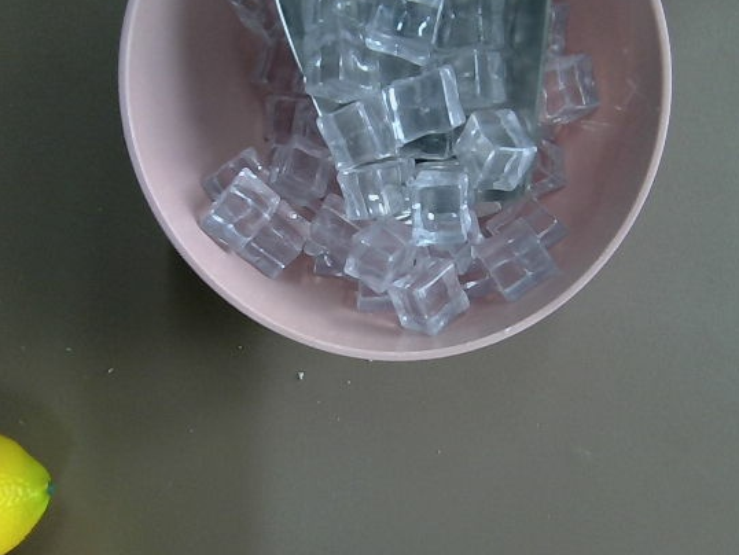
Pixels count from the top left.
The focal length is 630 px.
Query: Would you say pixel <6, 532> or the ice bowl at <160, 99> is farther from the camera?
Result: I think pixel <6, 532>.
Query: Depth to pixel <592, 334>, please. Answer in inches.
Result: 13.3 inches from the camera.
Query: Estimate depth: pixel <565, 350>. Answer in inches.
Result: Maybe 13.3 inches.
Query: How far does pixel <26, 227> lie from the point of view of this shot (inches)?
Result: Approximately 12.8 inches.
